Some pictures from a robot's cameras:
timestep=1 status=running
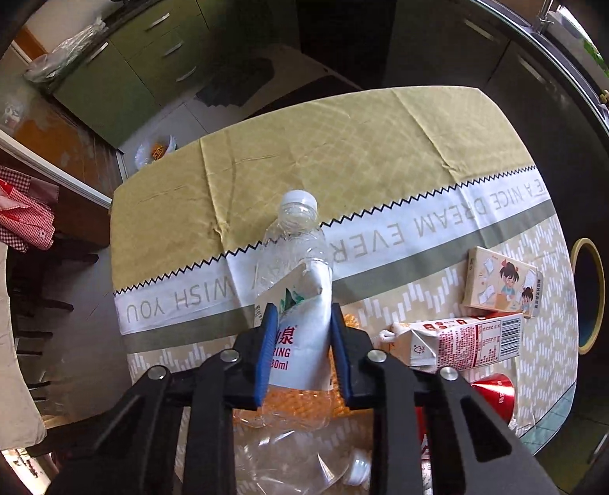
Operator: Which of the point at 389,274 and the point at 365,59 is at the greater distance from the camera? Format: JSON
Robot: {"estimate": "point at 365,59"}
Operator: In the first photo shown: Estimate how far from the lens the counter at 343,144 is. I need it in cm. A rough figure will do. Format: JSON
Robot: {"estimate_cm": 23}
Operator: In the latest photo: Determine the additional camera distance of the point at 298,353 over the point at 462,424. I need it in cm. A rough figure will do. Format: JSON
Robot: {"estimate_cm": 5}
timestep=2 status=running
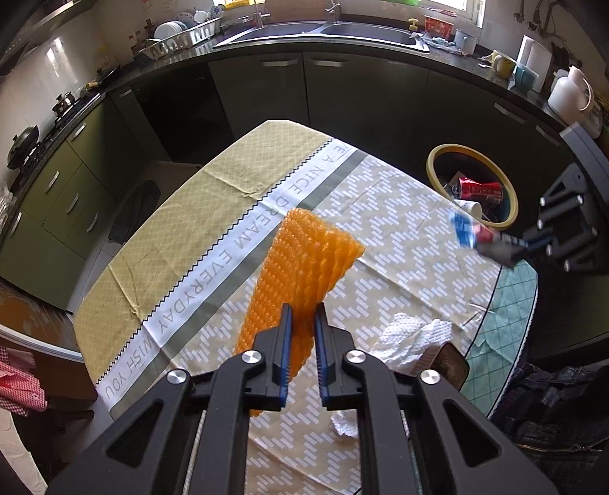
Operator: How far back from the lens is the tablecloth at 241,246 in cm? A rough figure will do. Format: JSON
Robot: {"estimate_cm": 31}
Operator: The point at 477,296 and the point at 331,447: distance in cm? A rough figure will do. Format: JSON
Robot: {"estimate_cm": 25}
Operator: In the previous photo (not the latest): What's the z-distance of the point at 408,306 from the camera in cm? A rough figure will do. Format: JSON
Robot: {"estimate_cm": 19}
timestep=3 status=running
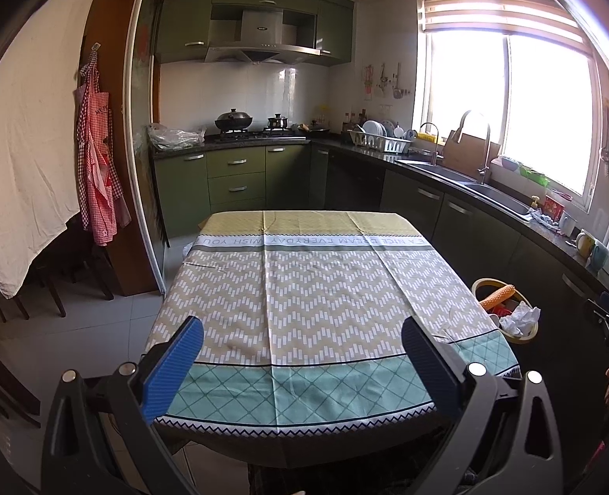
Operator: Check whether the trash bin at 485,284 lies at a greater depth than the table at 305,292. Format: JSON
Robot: {"estimate": true}
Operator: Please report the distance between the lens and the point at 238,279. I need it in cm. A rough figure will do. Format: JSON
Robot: {"estimate_cm": 42}
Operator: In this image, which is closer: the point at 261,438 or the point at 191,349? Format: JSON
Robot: {"estimate": "point at 191,349"}
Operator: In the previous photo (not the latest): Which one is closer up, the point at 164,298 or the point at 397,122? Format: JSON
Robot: {"estimate": "point at 164,298"}
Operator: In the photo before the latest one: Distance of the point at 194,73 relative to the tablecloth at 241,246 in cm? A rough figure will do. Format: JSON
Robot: {"estimate_cm": 94}
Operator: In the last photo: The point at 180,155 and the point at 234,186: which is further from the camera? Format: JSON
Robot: {"estimate": "point at 234,186"}
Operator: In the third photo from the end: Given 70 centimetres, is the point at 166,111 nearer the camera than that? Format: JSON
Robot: {"estimate": false}
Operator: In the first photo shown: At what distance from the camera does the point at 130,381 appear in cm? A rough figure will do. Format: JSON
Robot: {"estimate_cm": 88}
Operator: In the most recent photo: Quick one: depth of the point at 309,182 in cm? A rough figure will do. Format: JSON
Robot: {"estimate_cm": 208}
